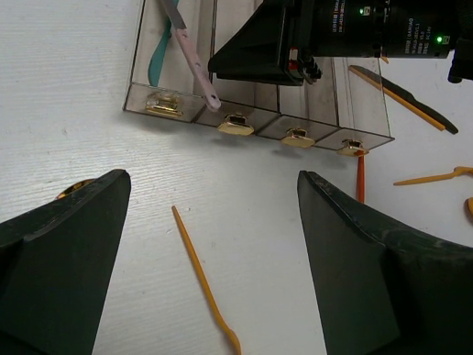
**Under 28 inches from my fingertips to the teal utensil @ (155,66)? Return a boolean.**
true

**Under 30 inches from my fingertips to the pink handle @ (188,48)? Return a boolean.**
true

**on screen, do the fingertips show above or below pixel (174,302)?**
above

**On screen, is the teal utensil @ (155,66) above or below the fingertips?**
above

